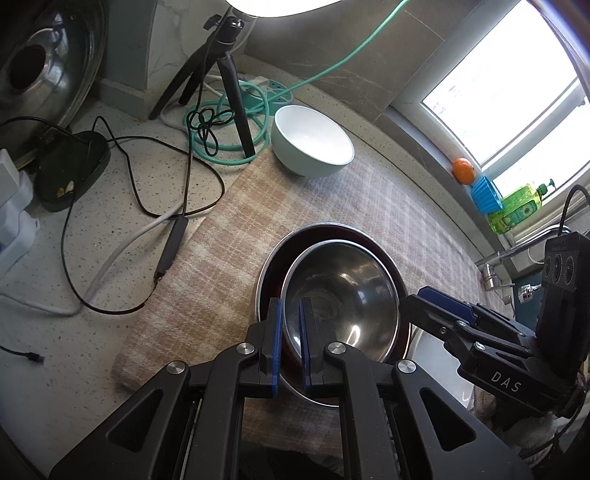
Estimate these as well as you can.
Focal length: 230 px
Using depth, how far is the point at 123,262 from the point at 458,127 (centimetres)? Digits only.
79.7

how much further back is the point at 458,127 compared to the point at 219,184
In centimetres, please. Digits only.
17.8

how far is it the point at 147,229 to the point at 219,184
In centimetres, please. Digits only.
11.9

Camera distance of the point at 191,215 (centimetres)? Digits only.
24.6

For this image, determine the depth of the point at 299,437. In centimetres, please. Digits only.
16.5

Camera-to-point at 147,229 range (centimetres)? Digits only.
18.8

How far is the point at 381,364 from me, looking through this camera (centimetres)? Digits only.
7.3

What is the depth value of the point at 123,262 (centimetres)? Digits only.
19.2

